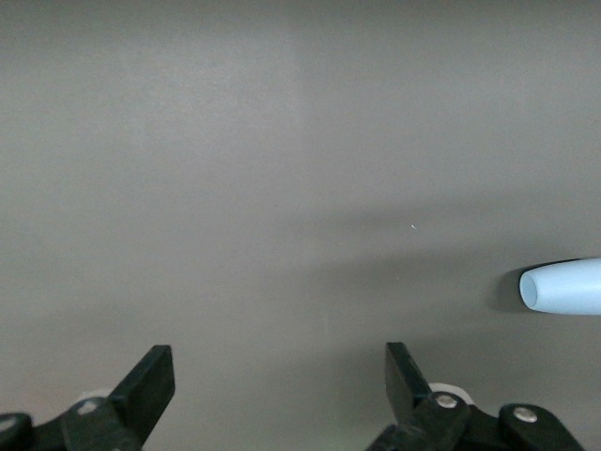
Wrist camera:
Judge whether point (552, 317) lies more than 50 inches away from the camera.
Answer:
No.
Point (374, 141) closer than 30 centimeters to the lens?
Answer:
No.
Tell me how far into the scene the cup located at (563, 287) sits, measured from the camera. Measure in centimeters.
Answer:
47.4 centimeters.
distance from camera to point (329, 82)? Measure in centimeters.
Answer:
45.6 centimeters.
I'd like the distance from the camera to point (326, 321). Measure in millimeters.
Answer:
530 millimeters.
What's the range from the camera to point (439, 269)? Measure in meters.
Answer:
0.517 meters.
